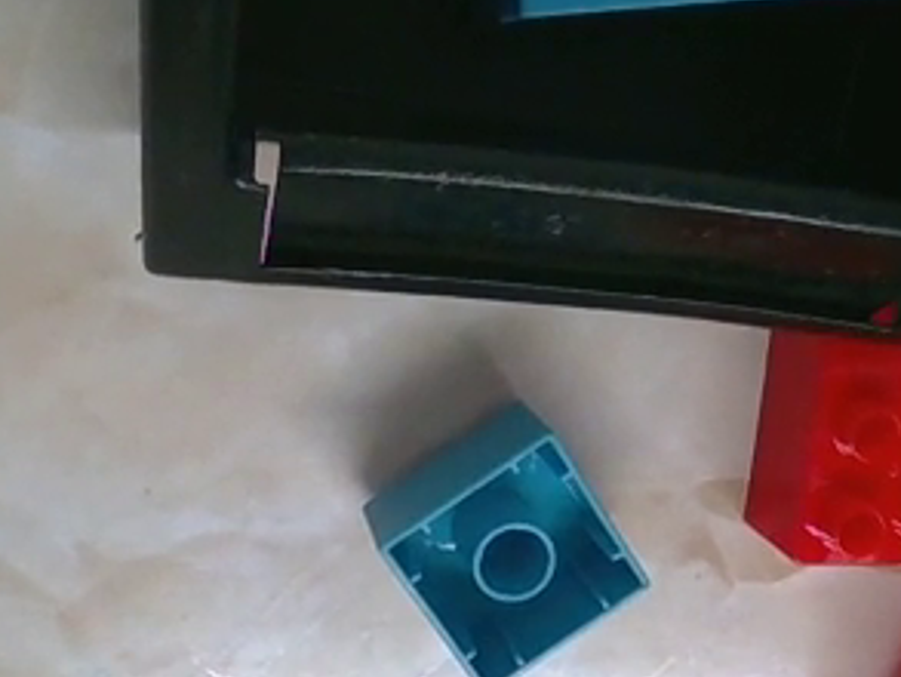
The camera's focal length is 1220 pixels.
Question: Determine whether the light blue lego at pixel (490, 530) is wider than 2 cm. Return a boolean.
Answer: true

